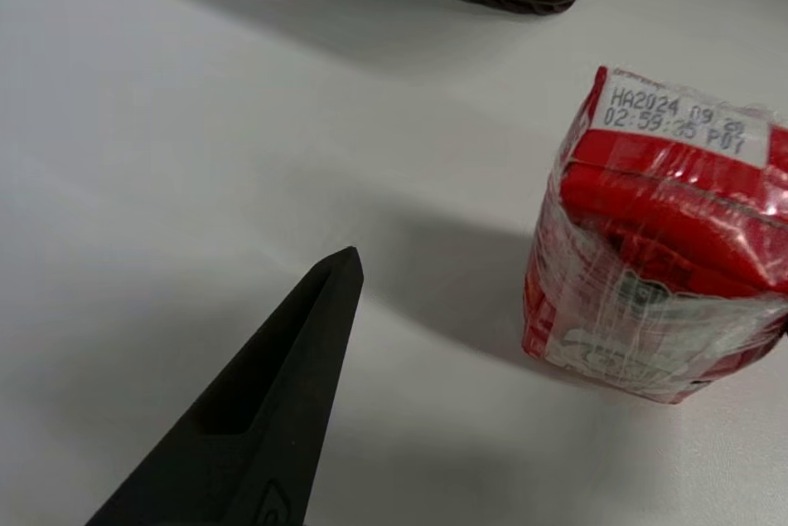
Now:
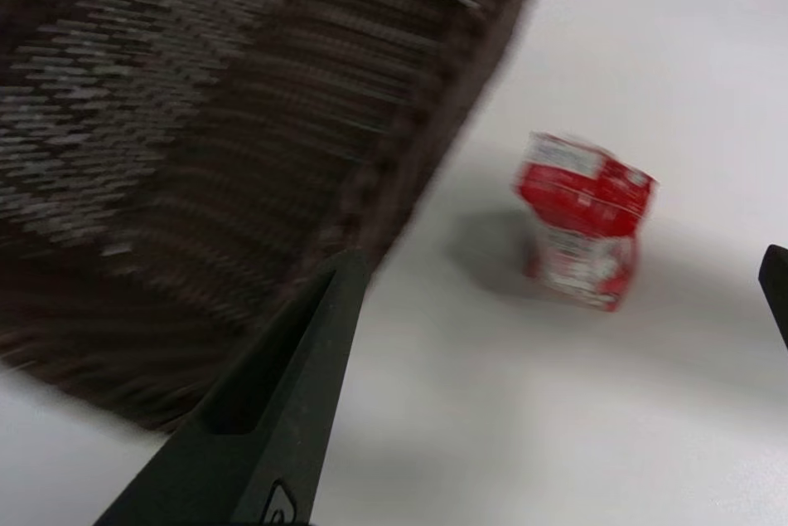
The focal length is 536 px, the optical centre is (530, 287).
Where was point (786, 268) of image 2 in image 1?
on the gripper
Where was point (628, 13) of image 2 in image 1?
out of view
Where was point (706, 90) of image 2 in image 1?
out of view
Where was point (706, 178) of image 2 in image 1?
out of view
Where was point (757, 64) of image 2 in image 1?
out of view
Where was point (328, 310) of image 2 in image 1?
on the gripper
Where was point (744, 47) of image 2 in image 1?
out of view
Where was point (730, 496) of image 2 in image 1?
out of view
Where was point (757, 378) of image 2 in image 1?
out of view
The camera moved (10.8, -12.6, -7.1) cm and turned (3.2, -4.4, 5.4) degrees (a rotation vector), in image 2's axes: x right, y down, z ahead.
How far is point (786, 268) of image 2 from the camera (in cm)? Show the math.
Match in image 1: it moves with the camera, so can't triangulate
Depth ≈ 11.3 cm
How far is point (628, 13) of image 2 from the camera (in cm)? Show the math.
Match in image 1: out of view, so can't triangulate
Depth ≈ 33.6 cm
